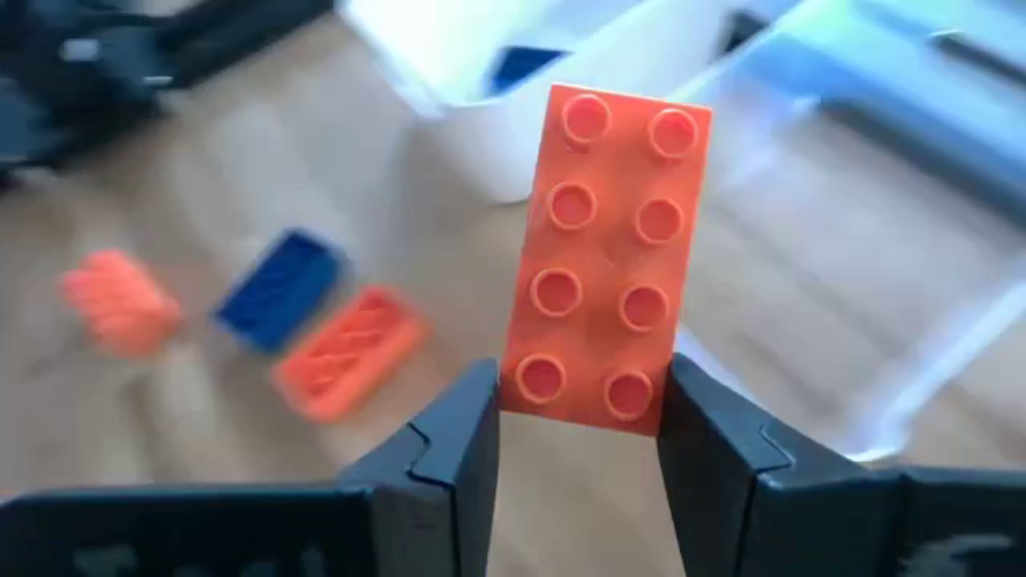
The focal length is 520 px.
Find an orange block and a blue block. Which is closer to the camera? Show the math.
Orange block: at (626, 143), depth ≈ 10.0 cm
Blue block: at (276, 297), depth ≈ 26.9 cm
Depths: 10.0 < 26.9
Closer: orange block
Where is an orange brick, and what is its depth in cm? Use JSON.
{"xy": [130, 313], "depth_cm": 27.8}
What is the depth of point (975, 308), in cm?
23.2
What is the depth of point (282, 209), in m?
0.327
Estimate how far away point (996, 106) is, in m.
0.230
